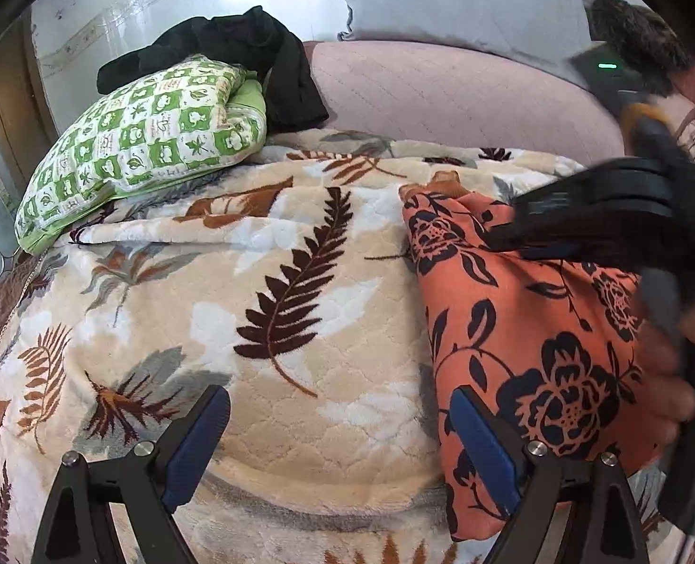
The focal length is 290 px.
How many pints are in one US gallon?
8 pints
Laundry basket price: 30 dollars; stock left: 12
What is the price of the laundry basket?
30 dollars
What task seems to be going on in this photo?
Someone seems to be folding or handling a piece of clothing on a bed using hand-held grippers.
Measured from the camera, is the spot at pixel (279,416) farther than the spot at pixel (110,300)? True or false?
False
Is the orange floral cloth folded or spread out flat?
Folded
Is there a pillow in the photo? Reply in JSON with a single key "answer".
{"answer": "yes"}
